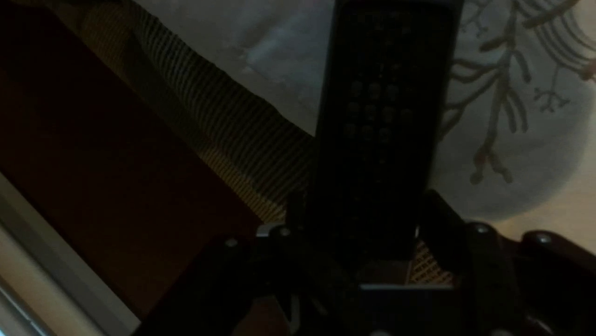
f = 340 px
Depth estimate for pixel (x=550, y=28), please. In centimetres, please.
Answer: 16.0 cm
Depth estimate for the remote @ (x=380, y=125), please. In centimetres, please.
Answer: 14.8 cm
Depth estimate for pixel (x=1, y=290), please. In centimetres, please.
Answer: 38.2 cm
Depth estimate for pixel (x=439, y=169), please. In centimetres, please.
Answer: 17.0 cm
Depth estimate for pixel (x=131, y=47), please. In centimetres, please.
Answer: 33.4 cm
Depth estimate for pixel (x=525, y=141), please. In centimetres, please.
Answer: 16.4 cm
